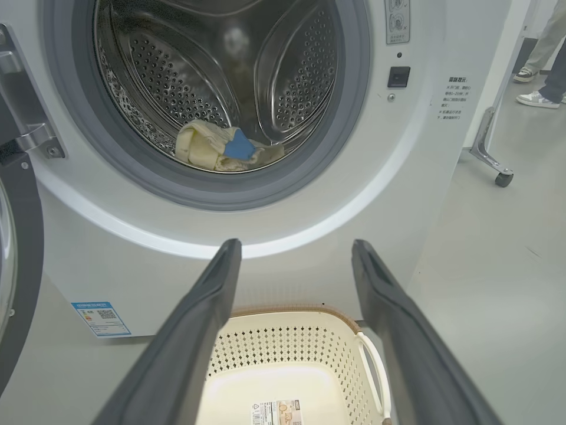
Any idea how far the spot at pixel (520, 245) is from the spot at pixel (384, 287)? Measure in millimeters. 915
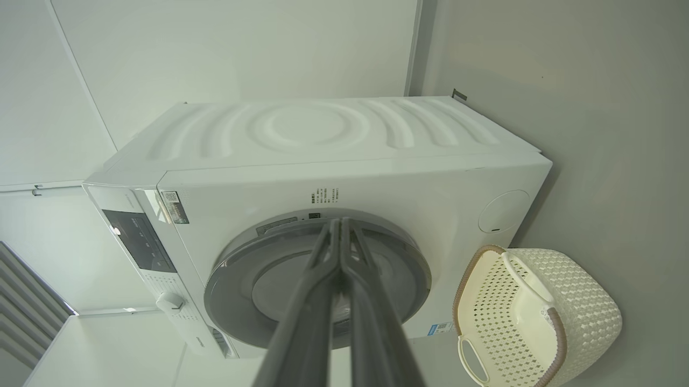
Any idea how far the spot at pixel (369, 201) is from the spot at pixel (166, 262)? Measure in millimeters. 371
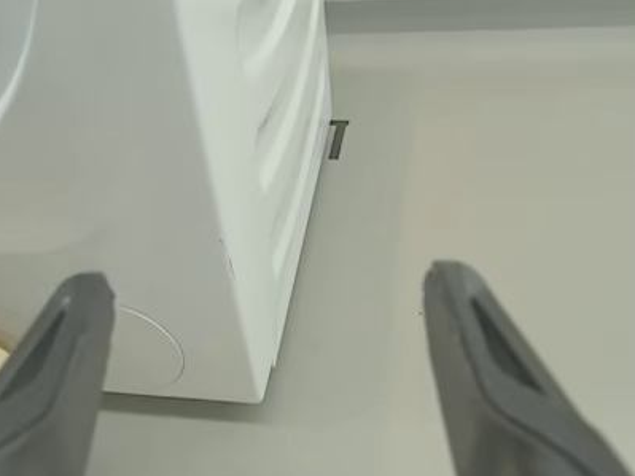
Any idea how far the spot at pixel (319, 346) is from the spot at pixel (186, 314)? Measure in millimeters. 165
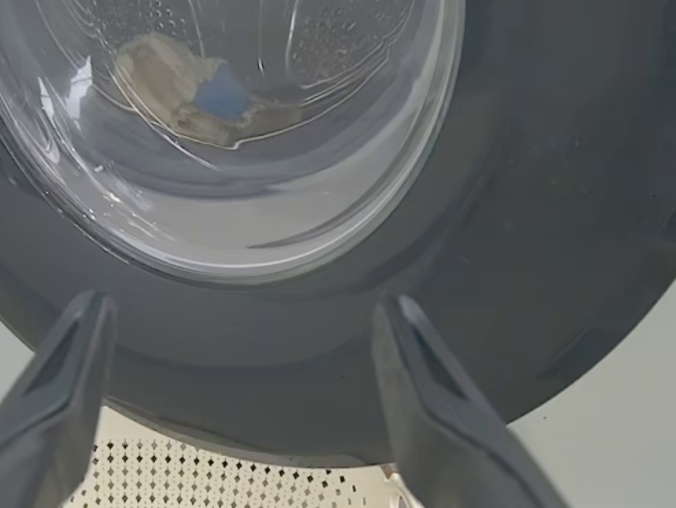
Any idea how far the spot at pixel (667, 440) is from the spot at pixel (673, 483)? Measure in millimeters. 64
